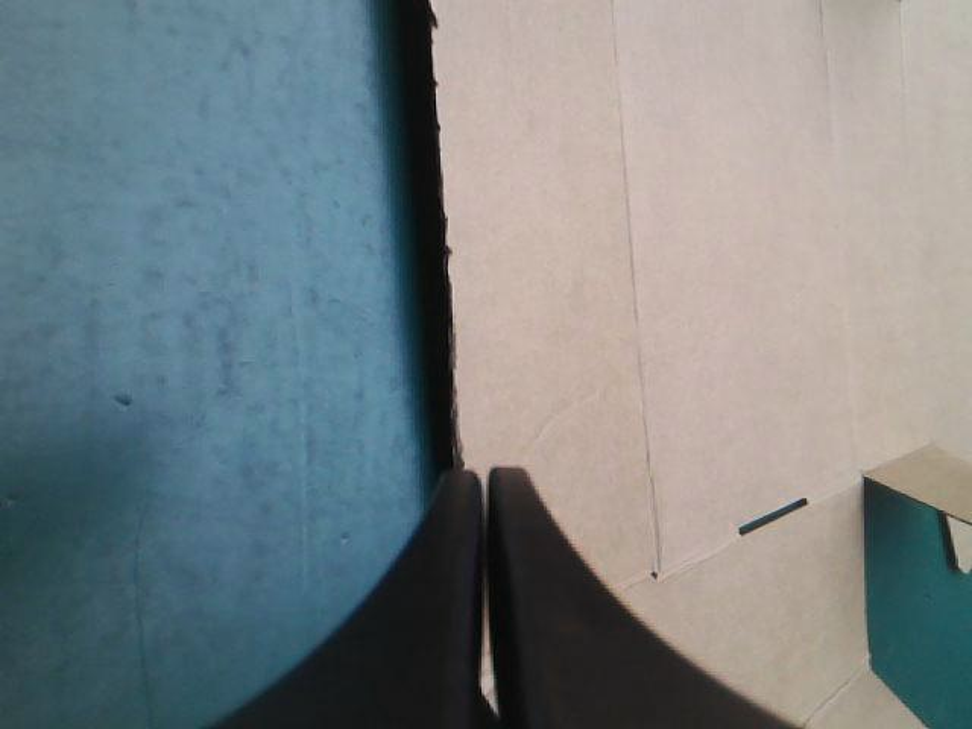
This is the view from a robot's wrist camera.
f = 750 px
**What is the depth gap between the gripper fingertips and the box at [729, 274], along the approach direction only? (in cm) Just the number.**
21.3

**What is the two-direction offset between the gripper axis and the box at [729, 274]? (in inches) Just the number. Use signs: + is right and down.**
4.3, 0.9

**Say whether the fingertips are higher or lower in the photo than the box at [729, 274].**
lower

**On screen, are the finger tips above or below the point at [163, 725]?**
above

